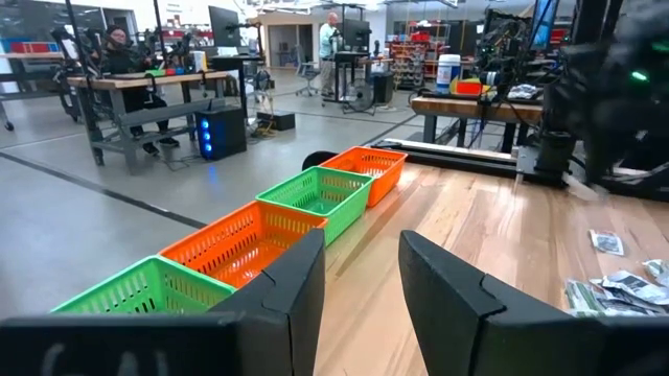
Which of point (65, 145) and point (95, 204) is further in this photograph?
point (65, 145)

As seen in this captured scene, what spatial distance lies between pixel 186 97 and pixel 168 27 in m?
1.23

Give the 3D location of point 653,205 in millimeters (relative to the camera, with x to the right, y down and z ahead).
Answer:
(532, 24, 562)

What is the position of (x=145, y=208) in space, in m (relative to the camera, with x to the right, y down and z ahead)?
(-1.365, 0.123, 2.407)

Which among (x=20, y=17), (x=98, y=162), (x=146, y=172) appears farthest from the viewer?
(x=20, y=17)

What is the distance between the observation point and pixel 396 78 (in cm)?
568.1

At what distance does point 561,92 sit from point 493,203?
219mm

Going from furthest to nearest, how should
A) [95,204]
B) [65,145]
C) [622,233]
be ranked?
[65,145] → [95,204] → [622,233]

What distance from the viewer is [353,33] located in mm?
5148

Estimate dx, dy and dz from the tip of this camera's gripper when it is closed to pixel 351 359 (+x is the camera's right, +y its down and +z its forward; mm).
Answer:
(2, 123, 174)

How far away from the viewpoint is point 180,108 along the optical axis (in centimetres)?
321.7

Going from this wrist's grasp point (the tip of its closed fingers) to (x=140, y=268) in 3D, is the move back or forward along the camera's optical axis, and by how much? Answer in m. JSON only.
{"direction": "forward", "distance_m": 0.200}

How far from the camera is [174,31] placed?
3987mm

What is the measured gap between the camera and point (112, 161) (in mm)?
3368

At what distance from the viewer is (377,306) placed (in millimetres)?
342

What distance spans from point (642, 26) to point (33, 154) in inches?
188.72

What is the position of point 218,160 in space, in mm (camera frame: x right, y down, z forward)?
(-1187, -311, 3410)

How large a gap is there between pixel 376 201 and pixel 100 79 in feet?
10.47

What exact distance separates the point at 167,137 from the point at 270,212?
3503mm

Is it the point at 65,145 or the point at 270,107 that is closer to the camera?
the point at 65,145

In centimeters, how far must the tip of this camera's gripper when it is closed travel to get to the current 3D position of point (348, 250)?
33.4

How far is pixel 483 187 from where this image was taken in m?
0.64

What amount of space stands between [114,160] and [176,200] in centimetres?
141.2

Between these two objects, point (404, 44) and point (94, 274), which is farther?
point (404, 44)

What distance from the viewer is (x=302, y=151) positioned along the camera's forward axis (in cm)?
363.8

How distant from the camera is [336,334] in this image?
1.013ft

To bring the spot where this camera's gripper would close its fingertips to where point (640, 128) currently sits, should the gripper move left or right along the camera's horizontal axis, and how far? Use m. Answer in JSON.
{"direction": "right", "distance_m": 0.290}
